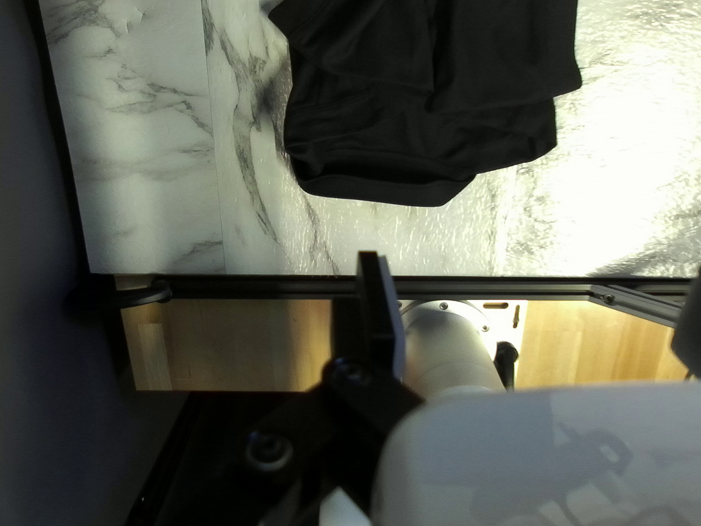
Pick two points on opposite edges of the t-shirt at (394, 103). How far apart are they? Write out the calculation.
Actual size ≈ 24.8 cm
Opposite edges: (287, 103), (552, 103)
Apparent size = 552 - 287 = 265 px
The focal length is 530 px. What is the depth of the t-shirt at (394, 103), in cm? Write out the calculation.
Depth = focal length × actual size / apparent size = 530 × 24.8 / 265 = 49.6 cm
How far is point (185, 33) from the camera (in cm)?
50.3
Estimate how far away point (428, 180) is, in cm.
52.5
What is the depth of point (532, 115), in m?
0.50
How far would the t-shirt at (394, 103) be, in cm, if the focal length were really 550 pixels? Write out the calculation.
Depth = focal length × actual size / apparent size = 550 × 24.8 / 265 = 51.5 cm
